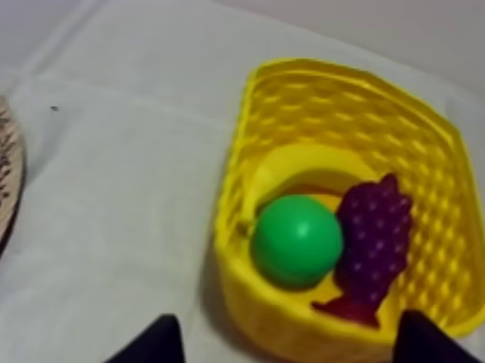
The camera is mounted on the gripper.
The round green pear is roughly 6 centimeters across.
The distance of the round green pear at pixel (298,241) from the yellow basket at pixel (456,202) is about 13 centimeters.
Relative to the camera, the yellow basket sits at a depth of 34 centimeters.
